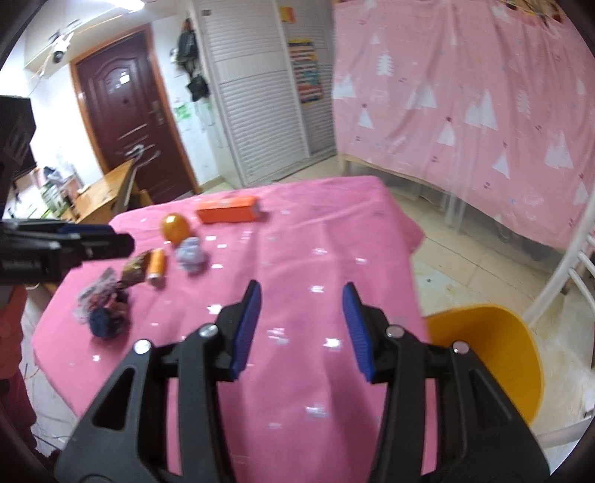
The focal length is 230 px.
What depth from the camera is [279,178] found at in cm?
212.6

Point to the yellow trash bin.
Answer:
(491, 349)

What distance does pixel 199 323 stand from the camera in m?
0.17

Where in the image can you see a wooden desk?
[100, 193]

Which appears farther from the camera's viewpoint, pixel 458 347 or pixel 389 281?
pixel 389 281

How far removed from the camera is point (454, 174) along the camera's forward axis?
1055 millimetres

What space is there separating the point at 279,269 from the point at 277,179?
1994mm

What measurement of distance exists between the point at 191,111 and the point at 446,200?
7.613 feet

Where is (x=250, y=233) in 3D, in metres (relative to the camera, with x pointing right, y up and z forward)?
(-0.060, 0.001, 0.264)

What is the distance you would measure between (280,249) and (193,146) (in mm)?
2312

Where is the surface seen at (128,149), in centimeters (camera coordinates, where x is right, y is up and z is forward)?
(-168.4, 82.5, 164.7)

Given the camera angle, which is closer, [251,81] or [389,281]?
[389,281]

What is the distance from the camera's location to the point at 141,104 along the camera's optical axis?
5.025 ft

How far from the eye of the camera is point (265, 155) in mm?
1953

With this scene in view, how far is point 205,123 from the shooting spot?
6.073 ft

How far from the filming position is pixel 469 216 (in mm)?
1193

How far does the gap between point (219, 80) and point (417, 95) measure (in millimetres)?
1410

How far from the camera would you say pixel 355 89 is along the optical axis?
1.33 m

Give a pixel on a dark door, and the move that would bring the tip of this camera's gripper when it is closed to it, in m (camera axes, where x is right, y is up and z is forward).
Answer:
[126, 110], offset (-1.664, 1.211, 1.330)

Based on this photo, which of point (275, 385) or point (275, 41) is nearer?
point (275, 385)
